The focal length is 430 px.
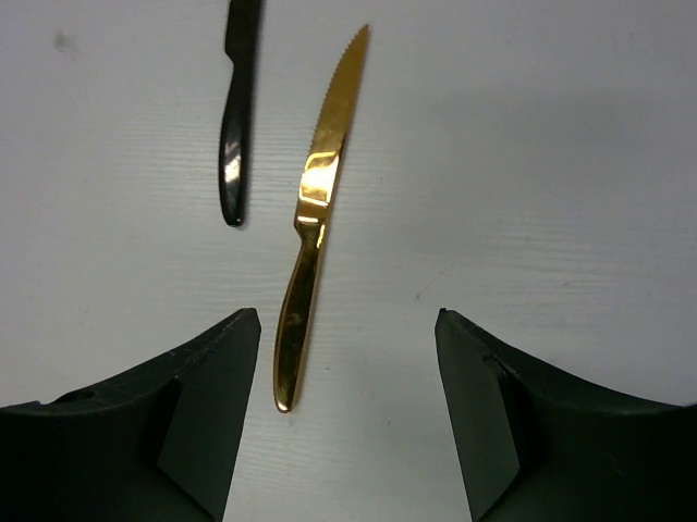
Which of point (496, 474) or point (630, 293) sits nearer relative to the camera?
point (496, 474)

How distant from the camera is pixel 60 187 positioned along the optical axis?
0.265 meters

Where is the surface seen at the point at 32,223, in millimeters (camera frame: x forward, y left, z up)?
(267, 197, 23)

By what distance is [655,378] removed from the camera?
8.14 inches

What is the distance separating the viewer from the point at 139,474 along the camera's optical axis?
0.226ft

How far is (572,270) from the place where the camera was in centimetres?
21.4

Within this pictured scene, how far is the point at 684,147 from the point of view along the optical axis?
0.207 m

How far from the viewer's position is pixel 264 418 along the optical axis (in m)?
0.239

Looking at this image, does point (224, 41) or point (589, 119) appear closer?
point (589, 119)

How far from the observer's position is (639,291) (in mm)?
209

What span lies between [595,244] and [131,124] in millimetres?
269

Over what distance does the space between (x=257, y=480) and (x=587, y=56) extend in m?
0.286

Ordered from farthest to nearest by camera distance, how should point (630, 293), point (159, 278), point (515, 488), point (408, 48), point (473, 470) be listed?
point (159, 278) > point (408, 48) > point (630, 293) > point (473, 470) > point (515, 488)

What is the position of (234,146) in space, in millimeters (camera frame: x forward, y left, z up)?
(242, 62, 64)

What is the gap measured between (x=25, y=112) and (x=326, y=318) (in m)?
0.234

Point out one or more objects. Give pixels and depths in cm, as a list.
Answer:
- gold knife (317, 207): 23.6 cm
- black knife (233, 132): 24.2 cm

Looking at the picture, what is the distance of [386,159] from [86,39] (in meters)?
0.204

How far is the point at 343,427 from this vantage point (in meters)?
0.231
